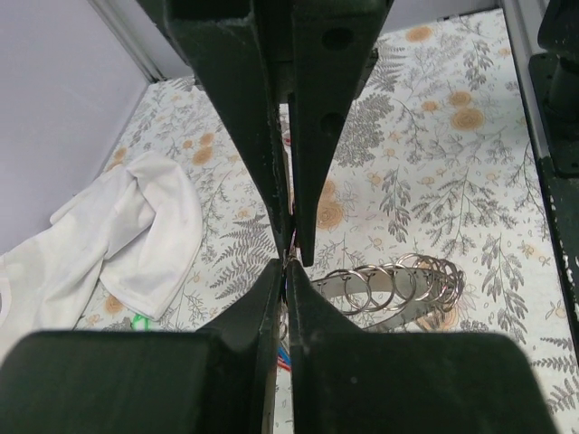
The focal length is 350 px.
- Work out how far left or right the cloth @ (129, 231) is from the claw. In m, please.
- 0.23 metres left.
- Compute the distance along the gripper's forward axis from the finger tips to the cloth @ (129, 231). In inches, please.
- That'd be 9 inches.
